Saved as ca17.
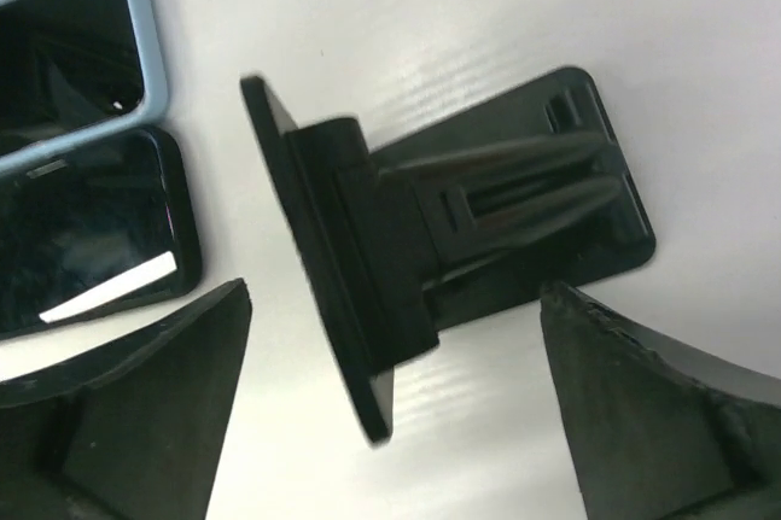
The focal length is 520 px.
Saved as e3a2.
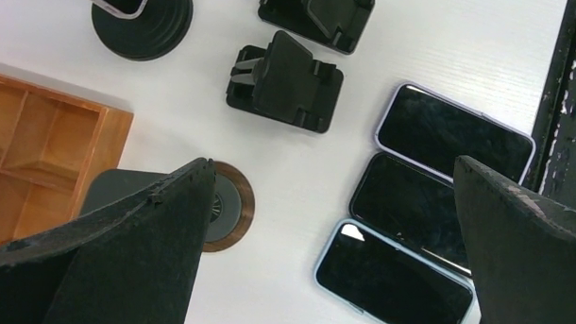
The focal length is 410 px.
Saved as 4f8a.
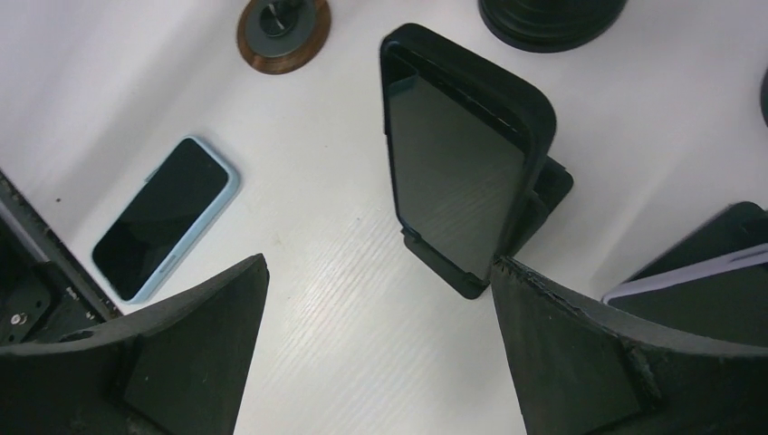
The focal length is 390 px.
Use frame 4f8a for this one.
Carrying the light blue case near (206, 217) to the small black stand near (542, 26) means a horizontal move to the right in the frame.
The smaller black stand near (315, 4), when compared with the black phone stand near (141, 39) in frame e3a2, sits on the right.
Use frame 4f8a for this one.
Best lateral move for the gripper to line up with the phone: left.
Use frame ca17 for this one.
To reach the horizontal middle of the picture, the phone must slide right.
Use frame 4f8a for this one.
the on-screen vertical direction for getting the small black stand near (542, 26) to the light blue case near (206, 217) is down
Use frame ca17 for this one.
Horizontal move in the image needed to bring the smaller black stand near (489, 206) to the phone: left.
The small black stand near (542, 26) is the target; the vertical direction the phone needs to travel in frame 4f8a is up.
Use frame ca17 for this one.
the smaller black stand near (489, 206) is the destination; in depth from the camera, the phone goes closer
